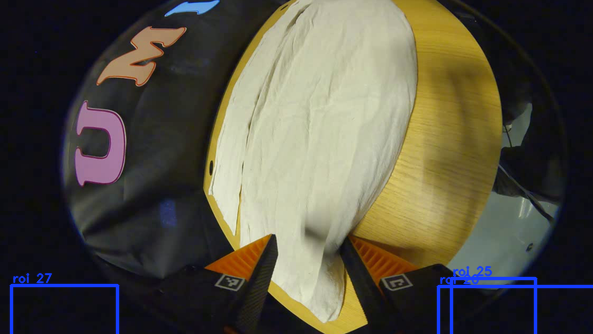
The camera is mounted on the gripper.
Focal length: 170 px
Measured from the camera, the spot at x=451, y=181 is 0.072 m away.
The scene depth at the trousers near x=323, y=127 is 0.153 m.
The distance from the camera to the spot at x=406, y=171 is 0.098 m.
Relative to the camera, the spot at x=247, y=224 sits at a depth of 0.269 m.
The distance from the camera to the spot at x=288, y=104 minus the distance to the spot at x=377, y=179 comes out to 0.091 m.
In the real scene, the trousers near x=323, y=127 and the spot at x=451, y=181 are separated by 0.120 m, point to point.
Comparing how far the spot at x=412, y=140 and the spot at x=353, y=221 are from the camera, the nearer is the spot at x=412, y=140.
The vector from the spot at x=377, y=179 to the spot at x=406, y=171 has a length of 0.022 m.
